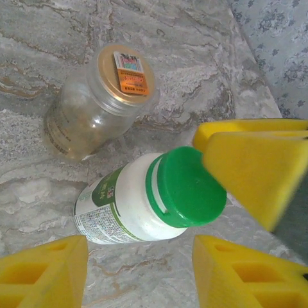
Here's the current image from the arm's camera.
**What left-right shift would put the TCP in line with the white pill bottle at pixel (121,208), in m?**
Probably 0.010 m left.

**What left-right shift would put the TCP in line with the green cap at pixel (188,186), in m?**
Probably 0.022 m right.

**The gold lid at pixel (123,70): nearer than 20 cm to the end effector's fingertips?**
Yes

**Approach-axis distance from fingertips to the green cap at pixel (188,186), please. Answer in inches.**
1.1 in ahead.

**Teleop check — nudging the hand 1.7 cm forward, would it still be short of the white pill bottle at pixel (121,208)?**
Yes

